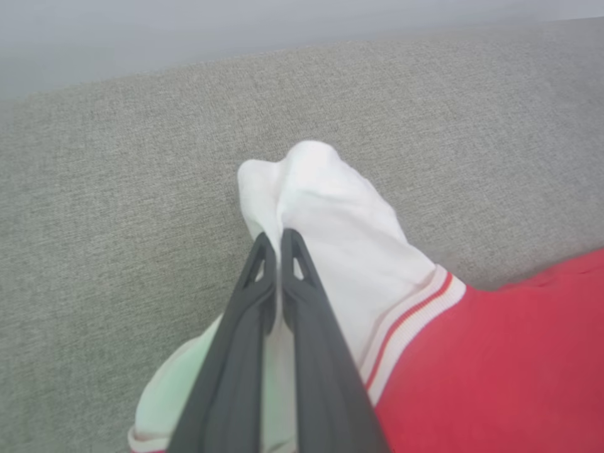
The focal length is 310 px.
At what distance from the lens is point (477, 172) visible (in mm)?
214

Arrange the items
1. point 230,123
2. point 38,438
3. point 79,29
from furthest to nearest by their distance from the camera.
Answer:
point 79,29, point 230,123, point 38,438

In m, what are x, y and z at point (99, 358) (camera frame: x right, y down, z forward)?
(-0.095, 0.062, 0.142)

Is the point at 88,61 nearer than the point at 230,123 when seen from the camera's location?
No

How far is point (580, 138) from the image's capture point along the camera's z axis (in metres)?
0.248

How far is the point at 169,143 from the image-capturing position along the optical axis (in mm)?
187

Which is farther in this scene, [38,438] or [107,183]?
[107,183]

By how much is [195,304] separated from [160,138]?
0.104 m

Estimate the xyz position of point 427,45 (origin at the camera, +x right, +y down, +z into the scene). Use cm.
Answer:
(10.8, -15.6, 26.1)

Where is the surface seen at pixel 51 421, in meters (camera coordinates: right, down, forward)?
(-0.111, 0.087, 0.131)

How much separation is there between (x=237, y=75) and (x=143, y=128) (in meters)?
0.076

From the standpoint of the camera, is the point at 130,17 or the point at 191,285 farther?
the point at 130,17

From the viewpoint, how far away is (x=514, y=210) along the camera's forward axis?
0.209m

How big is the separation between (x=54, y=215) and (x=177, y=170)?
69 millimetres

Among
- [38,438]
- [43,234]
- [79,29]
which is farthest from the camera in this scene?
[79,29]

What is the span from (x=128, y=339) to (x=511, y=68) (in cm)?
35.2

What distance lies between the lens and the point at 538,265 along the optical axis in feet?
0.652

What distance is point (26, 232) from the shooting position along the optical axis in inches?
6.12

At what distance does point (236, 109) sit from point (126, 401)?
17.5 cm

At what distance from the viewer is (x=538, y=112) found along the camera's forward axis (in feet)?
0.819

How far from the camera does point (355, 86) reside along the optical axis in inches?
8.94

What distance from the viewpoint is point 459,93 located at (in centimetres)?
24.2

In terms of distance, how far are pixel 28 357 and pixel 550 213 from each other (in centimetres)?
31.7
